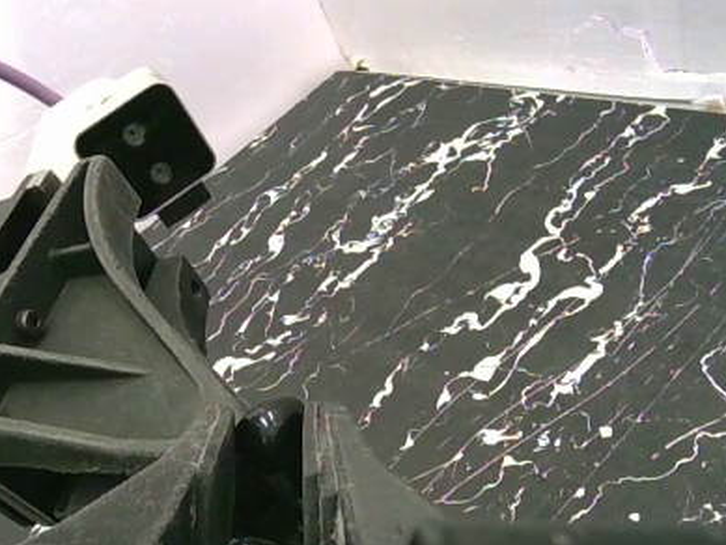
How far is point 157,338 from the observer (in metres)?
0.18

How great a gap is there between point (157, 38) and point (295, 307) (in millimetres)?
341

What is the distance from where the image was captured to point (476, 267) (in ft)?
1.61

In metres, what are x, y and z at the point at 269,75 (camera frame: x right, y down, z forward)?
(-0.101, -0.210, 0.799)

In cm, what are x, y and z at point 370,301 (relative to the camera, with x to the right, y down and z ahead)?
(0.4, 2.0, 50.5)

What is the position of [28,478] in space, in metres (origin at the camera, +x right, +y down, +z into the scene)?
(-0.086, 0.053, 0.179)

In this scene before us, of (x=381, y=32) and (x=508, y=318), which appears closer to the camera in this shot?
(x=508, y=318)

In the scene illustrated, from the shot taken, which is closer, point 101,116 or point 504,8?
point 101,116

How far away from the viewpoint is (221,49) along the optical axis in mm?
757

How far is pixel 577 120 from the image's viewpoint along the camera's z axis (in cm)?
57.7

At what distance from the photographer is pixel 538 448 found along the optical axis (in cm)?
36.9

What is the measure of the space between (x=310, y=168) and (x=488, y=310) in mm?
283

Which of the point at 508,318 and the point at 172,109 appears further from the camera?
the point at 508,318

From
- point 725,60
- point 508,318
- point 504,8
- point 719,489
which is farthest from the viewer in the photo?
point 504,8

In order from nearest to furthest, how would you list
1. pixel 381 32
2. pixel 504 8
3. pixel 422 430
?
pixel 422 430
pixel 504 8
pixel 381 32

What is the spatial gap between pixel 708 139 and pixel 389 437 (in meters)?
0.29

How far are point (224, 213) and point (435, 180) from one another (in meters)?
0.21

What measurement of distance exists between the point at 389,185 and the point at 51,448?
467 millimetres

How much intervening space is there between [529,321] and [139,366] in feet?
0.99

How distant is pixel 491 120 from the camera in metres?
0.62

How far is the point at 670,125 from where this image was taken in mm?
527

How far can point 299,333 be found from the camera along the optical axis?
509 mm

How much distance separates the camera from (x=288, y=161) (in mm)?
708
